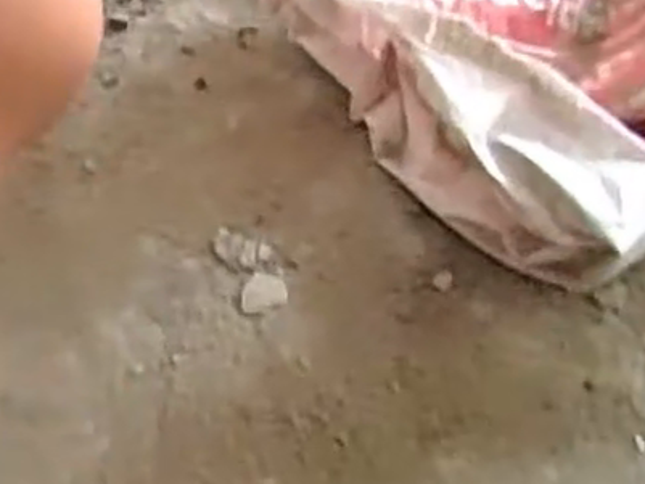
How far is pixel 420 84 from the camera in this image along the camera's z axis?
695 millimetres

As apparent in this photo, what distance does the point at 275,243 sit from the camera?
773 millimetres

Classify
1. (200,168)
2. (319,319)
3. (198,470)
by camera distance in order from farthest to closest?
(200,168) > (319,319) > (198,470)

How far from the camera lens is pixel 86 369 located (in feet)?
2.307

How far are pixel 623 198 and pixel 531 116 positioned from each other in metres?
0.077

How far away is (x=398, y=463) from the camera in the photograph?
0.658m

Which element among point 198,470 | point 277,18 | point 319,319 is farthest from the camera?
point 277,18

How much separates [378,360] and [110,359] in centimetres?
17.6

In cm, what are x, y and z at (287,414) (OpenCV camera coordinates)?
(-2.3, 10.9, 68.9)

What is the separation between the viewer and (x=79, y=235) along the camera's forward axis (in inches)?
30.62

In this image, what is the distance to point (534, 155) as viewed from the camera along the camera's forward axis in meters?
0.670

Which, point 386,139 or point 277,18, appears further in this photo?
point 277,18

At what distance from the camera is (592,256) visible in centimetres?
67.7

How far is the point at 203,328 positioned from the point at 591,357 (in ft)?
0.840

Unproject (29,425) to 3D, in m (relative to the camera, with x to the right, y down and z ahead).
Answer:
(-0.182, 0.114, 0.672)

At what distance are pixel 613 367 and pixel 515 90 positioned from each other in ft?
0.622

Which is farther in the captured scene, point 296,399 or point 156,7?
point 156,7

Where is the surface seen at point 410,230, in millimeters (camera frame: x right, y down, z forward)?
(63, -8, 773)

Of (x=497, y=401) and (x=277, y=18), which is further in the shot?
(x=277, y=18)

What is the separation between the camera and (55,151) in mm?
826

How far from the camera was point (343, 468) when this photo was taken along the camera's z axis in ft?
2.167

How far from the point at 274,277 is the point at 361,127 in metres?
0.158

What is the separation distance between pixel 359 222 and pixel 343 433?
171 mm
